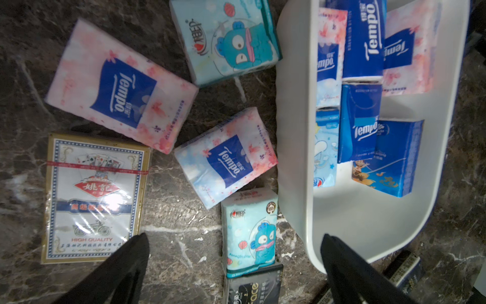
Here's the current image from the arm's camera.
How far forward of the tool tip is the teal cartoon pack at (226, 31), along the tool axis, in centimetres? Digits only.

8

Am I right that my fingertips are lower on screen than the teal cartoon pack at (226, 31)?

yes

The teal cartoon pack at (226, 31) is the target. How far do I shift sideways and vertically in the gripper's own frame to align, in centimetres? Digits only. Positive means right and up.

-1, 10

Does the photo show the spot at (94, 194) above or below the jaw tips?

above

